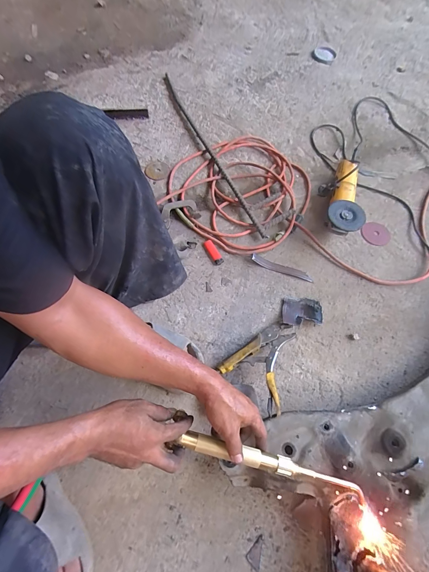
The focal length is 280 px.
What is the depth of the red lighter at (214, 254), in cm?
77.8
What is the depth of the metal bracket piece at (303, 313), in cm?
70.3
